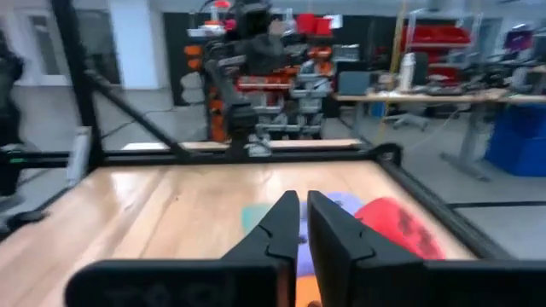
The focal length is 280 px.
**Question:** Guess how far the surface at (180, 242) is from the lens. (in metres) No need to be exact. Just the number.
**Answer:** 0.4

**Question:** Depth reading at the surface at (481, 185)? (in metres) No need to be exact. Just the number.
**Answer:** 2.4

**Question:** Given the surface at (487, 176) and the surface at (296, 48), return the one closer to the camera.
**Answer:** surface at (296, 48)

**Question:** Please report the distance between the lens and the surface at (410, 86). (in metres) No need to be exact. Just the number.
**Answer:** 2.7

